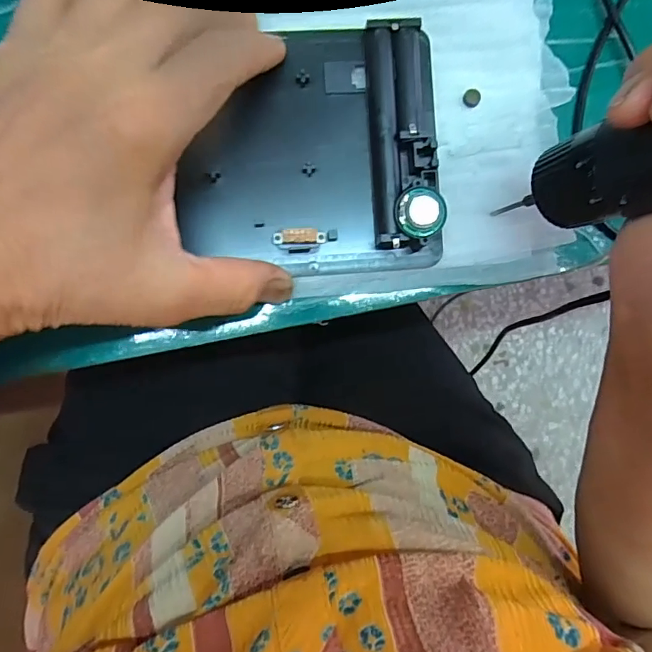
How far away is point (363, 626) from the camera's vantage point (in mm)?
189

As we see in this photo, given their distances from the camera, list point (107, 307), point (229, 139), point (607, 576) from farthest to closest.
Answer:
point (607, 576) → point (229, 139) → point (107, 307)

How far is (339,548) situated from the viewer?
0.235 metres

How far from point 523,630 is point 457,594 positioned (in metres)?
0.026

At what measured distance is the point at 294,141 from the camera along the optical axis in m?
0.232

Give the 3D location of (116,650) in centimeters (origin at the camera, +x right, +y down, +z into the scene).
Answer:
(-8.8, 13.7, 20.6)

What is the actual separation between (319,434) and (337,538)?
0.092 metres

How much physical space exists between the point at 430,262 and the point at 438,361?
0.791 feet

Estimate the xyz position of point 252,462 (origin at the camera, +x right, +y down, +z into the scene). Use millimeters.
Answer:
(-46, 84, 303)

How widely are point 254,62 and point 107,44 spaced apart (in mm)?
56

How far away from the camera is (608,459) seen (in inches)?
9.37

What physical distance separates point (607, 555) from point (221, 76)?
0.301 metres

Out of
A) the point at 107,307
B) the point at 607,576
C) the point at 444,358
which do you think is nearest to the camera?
the point at 107,307

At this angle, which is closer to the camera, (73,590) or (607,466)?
(607,466)

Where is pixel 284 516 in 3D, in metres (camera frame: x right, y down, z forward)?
(-0.021, 0.097, 0.248)

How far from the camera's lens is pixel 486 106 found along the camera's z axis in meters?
0.237

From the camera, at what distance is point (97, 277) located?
6.53 inches

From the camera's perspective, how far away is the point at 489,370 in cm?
100.1

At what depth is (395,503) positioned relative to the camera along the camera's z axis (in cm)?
27.1

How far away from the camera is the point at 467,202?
240mm

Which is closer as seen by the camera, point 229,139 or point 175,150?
point 175,150

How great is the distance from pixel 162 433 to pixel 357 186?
0.891 ft

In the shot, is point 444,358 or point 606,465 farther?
point 444,358
